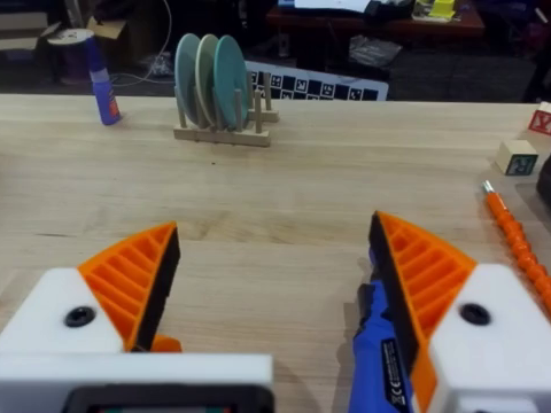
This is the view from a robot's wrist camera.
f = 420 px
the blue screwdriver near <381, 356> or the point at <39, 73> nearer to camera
In the depth comparison of the blue screwdriver near <381, 356> and the point at <39, 73>, the closer one is the blue screwdriver near <381, 356>.
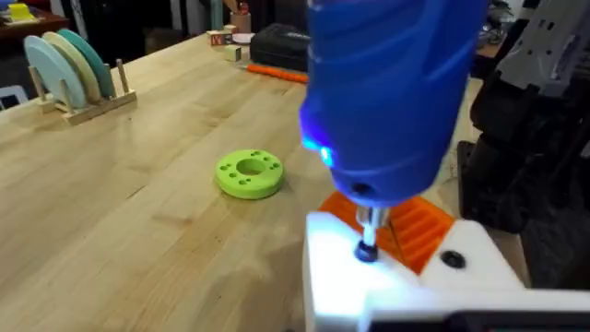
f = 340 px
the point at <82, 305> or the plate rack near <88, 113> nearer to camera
In the depth comparison of the point at <82, 305> and the plate rack near <88, 113>, the closer one is the point at <82, 305>.
